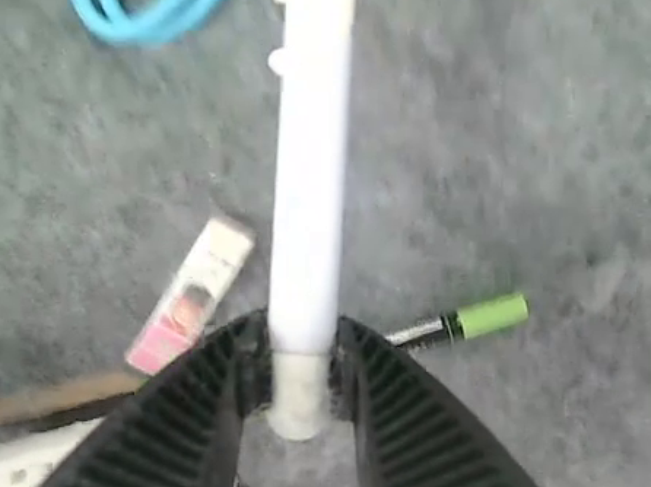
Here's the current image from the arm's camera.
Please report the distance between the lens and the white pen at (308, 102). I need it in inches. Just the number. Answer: 4.8
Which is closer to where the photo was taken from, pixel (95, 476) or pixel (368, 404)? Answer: pixel (95, 476)
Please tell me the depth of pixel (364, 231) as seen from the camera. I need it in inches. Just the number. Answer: 9.3
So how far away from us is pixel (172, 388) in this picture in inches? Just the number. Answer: 4.2
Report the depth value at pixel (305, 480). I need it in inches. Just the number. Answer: 10.1
